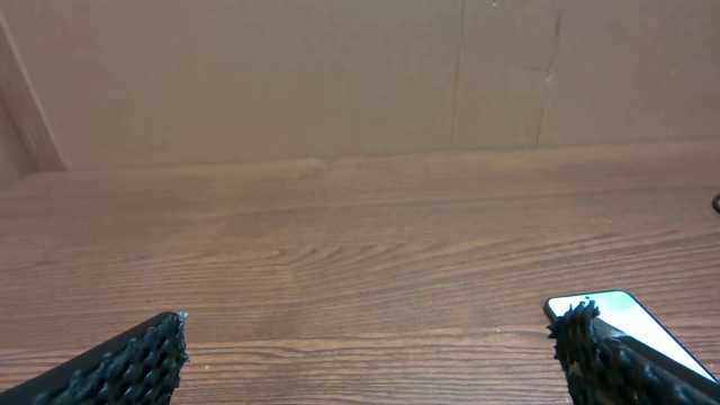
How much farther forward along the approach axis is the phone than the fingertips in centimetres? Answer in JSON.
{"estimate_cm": 14.2}

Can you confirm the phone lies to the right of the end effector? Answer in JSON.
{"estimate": true}

